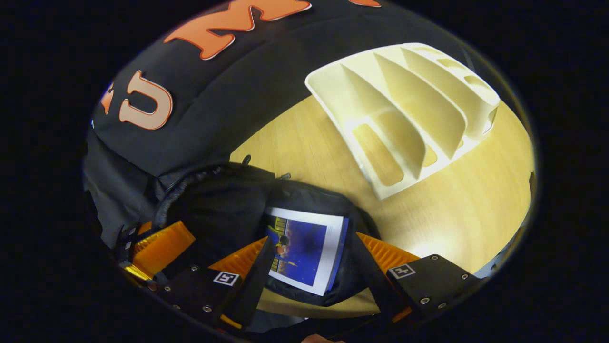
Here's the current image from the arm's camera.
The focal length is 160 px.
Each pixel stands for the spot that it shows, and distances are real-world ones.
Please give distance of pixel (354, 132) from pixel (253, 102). Looks like 37.2 cm.
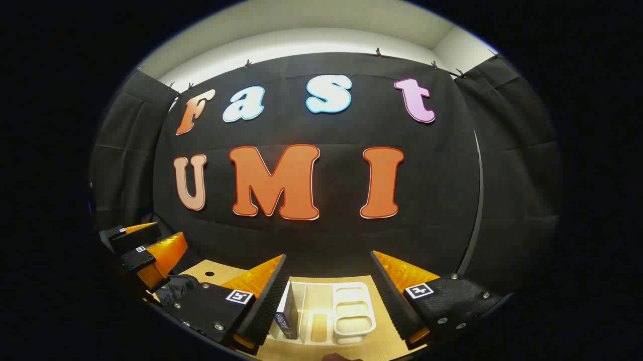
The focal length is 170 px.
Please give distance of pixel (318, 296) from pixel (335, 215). Looks like 34.6 cm.
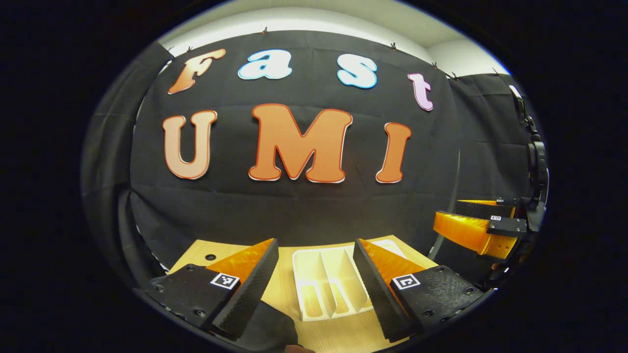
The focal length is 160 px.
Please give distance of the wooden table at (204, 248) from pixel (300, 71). Looks like 106.8 cm.
